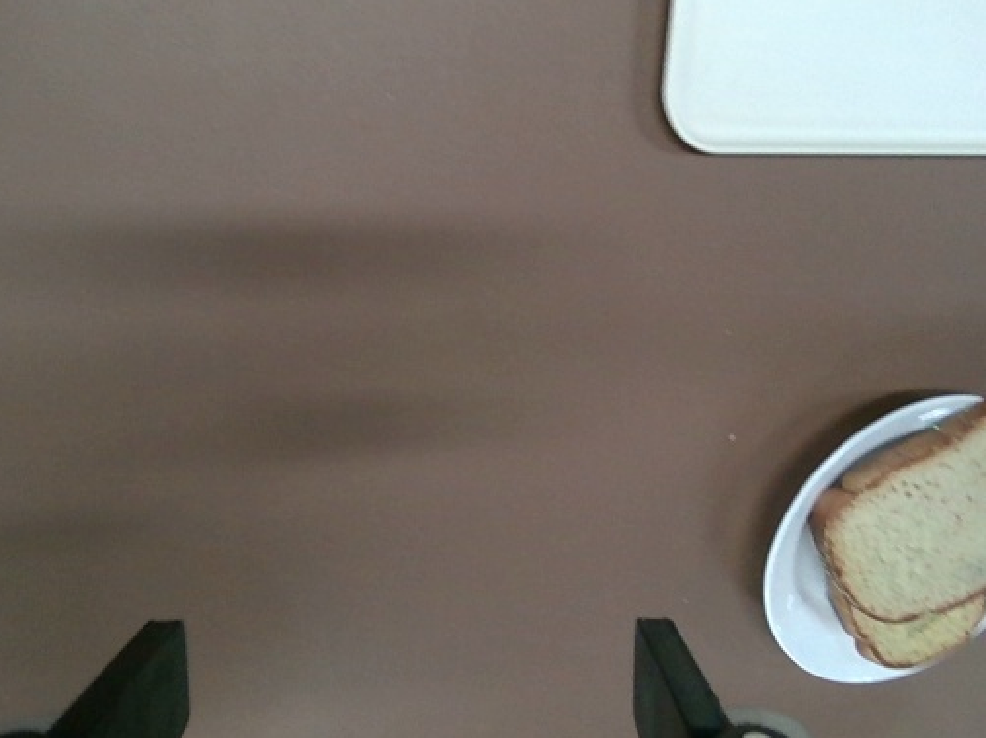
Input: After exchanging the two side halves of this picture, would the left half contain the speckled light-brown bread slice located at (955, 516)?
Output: Yes.
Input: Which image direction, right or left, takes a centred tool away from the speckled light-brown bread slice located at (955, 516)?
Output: Left.
